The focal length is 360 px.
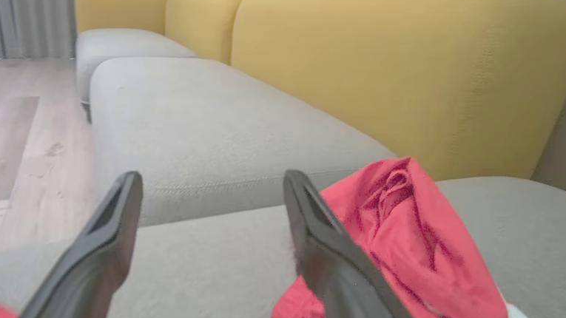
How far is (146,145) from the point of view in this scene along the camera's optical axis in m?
0.615

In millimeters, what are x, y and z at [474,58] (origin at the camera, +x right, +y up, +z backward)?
(339, 181, -719)

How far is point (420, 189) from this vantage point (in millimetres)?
339

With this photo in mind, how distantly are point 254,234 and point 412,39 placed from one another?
61.4 cm

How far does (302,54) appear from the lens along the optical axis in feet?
3.750

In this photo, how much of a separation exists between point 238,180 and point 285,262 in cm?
25.8

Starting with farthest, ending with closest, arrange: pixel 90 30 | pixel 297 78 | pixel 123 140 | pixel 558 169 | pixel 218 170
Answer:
1. pixel 90 30
2. pixel 297 78
3. pixel 558 169
4. pixel 123 140
5. pixel 218 170

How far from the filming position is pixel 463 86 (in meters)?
0.735

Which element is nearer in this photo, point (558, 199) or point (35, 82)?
point (558, 199)

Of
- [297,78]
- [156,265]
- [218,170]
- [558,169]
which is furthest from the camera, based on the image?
[297,78]

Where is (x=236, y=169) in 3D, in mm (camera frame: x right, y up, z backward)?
(-77, -18, -591)

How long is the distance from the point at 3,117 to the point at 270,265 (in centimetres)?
179.8

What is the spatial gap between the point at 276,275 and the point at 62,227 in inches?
32.13

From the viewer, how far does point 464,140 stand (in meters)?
0.763

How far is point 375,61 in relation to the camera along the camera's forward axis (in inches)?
35.15

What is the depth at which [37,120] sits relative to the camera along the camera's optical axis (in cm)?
153.4

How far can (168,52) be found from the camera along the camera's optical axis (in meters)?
1.649

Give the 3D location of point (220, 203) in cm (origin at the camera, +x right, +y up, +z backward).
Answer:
(-9.7, -7.0, -55.5)

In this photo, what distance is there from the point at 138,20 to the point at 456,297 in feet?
8.830

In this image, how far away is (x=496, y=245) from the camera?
1.394 feet

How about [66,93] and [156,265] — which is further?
[66,93]

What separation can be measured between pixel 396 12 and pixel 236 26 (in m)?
0.876

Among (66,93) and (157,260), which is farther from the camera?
(66,93)
